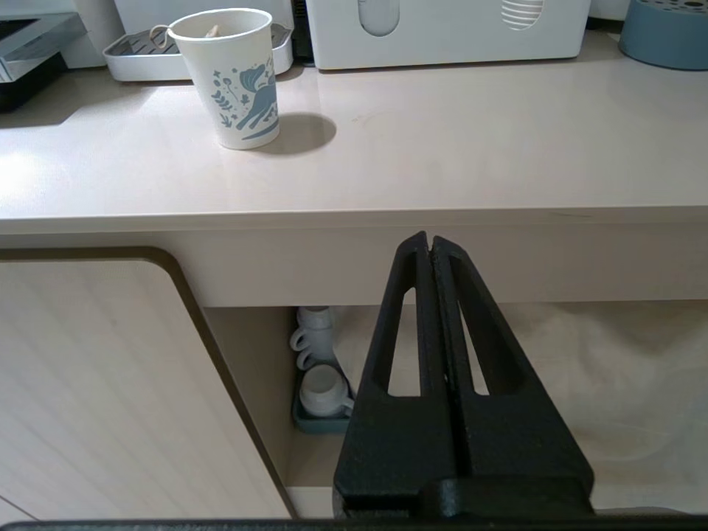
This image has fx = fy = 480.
[INFO] the spot at (x=580, y=170) ↔ the worktop at (x=507, y=162) distance: 5 cm
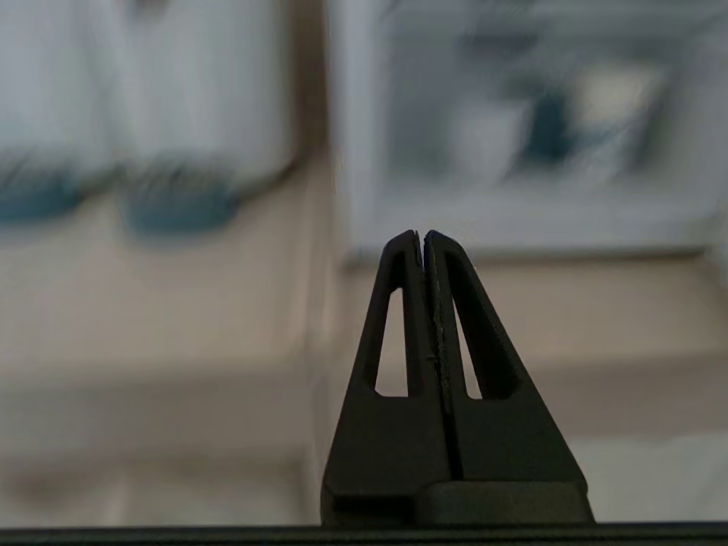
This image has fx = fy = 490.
[INFO] the fridge at (x=538, y=128) ↔ the spot at (x=117, y=434) distance: 49 cm
